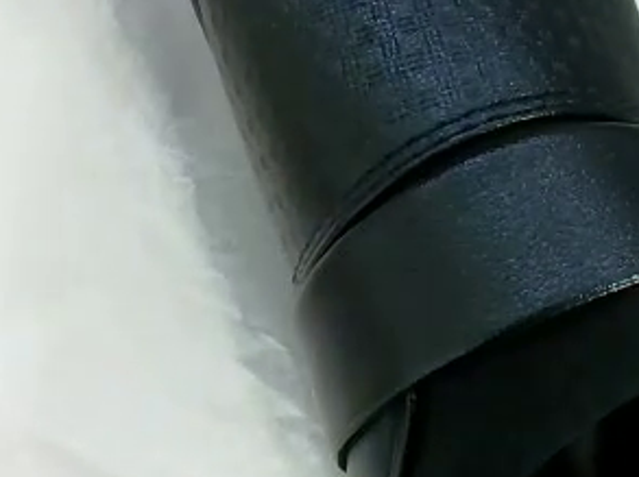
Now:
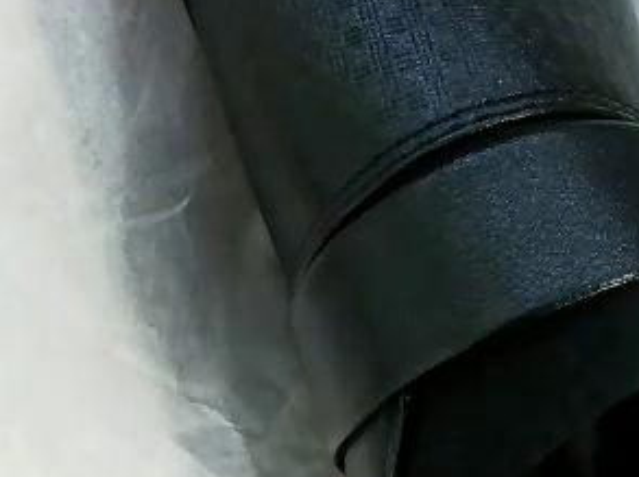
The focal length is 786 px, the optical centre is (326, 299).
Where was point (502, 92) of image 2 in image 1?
moved
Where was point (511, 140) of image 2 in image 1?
moved
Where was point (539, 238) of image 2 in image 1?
moved
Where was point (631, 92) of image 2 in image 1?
on the gripper
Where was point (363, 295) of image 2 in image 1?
on the gripper
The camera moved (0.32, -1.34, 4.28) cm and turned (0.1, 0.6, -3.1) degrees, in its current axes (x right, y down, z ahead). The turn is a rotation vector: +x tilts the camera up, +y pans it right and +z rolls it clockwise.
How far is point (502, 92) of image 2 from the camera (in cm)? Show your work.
Same point in image 1: it moved, so can't triangulate
Depth by eye ≈ 9.8 cm
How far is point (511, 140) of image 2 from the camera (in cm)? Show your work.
Same point in image 1: it moved, so can't triangulate
Depth by eye ≈ 9.6 cm
